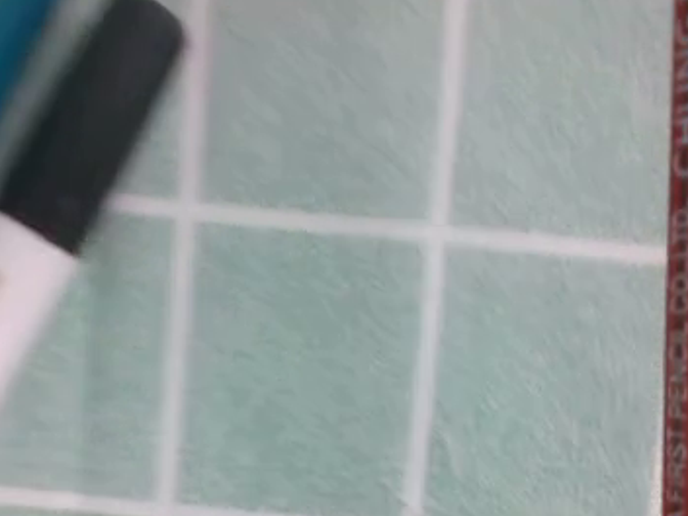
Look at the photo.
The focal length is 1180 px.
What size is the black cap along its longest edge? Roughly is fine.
4 centimeters
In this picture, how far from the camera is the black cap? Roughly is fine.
17 centimeters
